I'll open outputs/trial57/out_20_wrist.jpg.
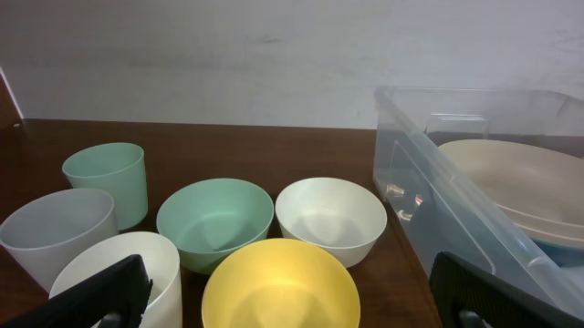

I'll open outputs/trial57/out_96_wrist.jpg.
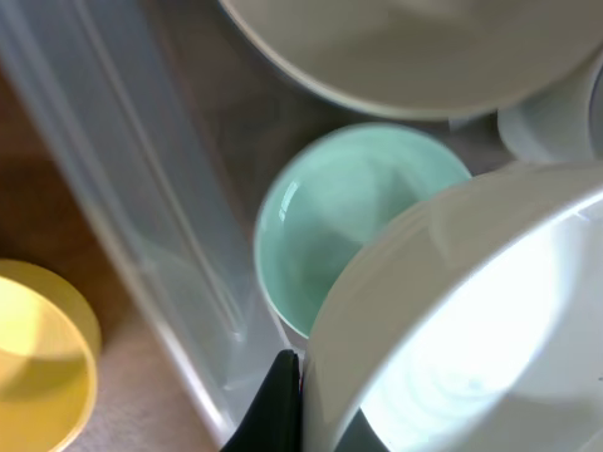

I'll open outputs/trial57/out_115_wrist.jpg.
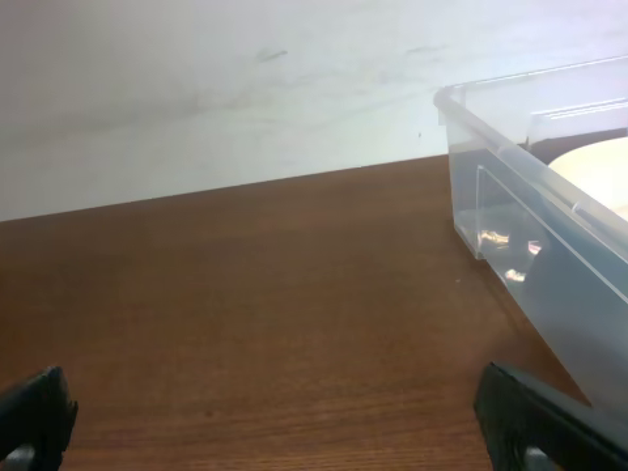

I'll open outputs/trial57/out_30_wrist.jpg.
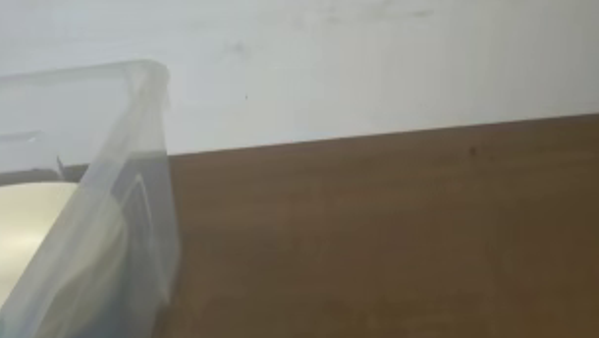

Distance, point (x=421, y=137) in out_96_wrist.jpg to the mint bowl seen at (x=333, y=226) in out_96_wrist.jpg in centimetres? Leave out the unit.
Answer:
7.1
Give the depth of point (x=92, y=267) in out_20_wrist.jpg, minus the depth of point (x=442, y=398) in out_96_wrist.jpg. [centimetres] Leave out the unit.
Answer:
8.5
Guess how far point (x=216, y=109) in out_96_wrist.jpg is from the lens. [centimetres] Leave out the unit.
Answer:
23.5
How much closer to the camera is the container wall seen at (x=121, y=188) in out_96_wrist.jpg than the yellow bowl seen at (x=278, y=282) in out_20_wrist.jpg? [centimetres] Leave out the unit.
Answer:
4.5
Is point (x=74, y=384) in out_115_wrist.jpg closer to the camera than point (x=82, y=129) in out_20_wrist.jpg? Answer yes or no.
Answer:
yes
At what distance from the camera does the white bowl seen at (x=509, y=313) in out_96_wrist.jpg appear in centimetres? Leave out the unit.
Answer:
11.6
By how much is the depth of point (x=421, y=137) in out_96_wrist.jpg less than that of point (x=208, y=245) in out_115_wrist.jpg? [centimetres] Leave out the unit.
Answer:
27.4
